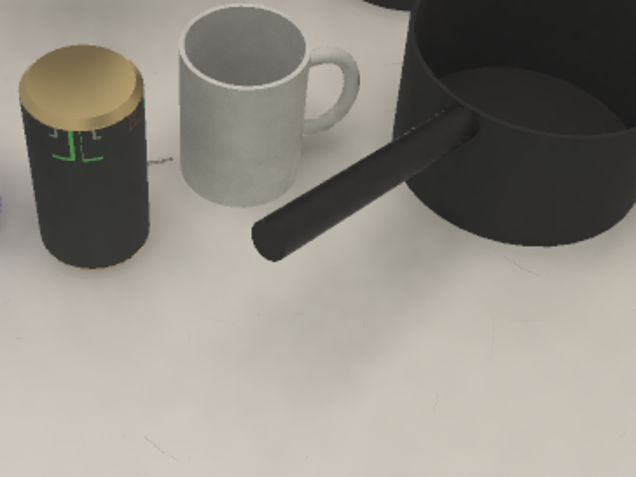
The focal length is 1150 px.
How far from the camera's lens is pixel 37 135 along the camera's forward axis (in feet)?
1.963

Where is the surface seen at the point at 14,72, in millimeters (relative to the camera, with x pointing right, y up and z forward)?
(-208, 114, 782)

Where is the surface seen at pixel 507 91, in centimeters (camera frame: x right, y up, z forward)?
(13.0, 10.1, 80.3)

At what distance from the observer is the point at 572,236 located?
71.6 centimetres

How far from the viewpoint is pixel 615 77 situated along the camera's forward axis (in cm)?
78.4

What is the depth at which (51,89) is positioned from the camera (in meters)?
0.597

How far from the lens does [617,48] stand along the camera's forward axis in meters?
0.773

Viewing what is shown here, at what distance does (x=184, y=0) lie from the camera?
84.7cm

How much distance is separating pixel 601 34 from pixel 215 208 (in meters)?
0.282

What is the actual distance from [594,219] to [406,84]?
140 millimetres

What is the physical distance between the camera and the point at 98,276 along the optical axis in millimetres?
673

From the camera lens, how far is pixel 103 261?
0.667 m

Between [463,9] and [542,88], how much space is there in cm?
8.4
